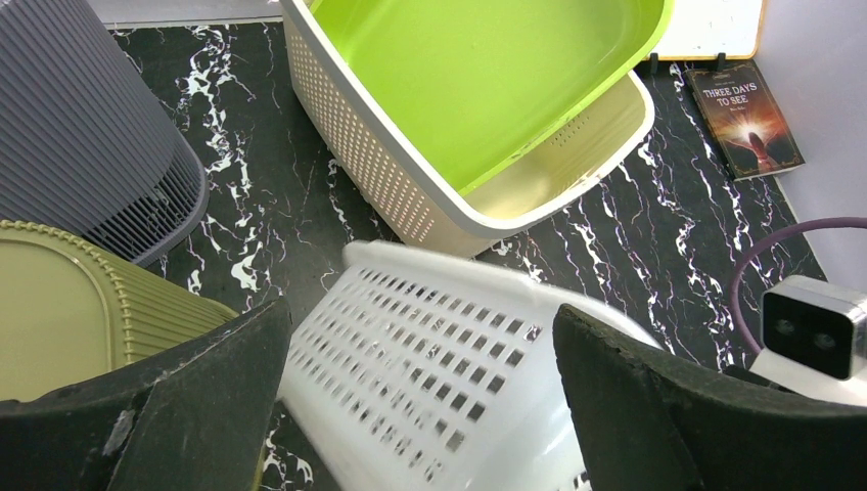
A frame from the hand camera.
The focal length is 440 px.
- Along the viewing direction, how far away is the lime tub at (480, 72)?
a) 51.1 cm
b) 103.9 cm
- a
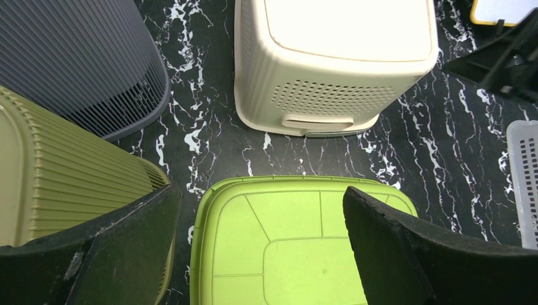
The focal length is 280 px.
- Along the viewing direction, how far away is the lime-green container at (271, 257)?
a) 145.8 cm
b) 91.3 cm
c) 57.2 cm
d) 35.8 cm
- d
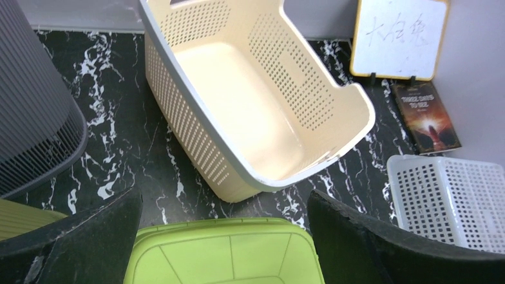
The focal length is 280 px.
- Along the viewing direction, how far away is the lime-green container at (223, 263)?
a) 73.1 cm
b) 41.3 cm
- b
